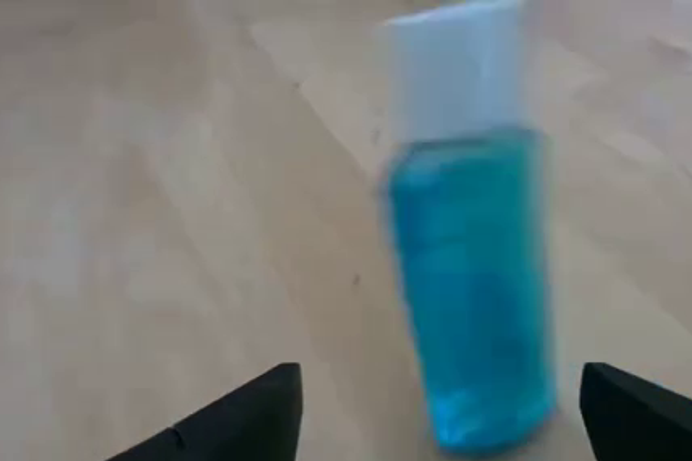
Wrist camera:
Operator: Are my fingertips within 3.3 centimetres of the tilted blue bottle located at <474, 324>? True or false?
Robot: true
